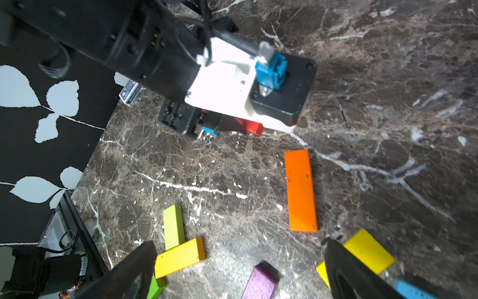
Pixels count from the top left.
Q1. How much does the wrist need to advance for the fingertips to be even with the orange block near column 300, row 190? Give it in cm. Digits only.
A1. 9.7

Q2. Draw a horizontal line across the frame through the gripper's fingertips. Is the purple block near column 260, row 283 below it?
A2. Yes.

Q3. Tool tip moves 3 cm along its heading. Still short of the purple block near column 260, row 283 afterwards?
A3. Yes.

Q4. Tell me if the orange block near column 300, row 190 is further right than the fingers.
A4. Yes.

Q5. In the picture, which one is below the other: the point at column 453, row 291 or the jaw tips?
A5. The point at column 453, row 291.

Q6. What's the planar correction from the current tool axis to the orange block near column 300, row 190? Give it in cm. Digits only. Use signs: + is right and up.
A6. (7.3, -3.7)

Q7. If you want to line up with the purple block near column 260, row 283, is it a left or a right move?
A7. right

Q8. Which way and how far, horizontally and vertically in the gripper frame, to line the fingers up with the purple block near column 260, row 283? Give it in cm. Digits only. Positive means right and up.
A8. (2.5, -12.0)

